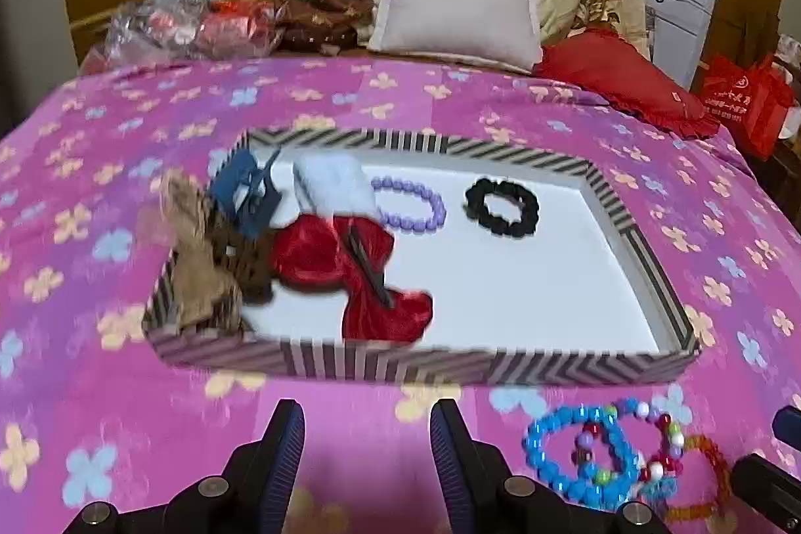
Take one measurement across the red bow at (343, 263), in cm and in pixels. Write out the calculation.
Real span: about 10.4 cm
Edges: (296, 219), (421, 336)
Span in the image = sqrt((421 - 296)^2 + (336 - 219)^2) = 171 px
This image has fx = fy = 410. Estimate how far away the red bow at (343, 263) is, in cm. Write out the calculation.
Distance from the camera = focal length * real span / span in the image = 410 * 10.4 / 171 = 24.9 cm
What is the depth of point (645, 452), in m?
0.186
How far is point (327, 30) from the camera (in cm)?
72.6
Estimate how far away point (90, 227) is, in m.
0.298
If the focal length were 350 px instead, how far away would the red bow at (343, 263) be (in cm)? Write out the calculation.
Distance from the camera = focal length * real span / span in the image = 350 * 10.4 / 171 = 21.3 cm
